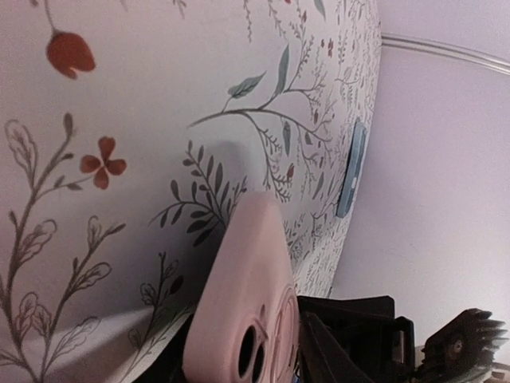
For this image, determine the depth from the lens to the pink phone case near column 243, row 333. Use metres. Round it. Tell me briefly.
0.06m.
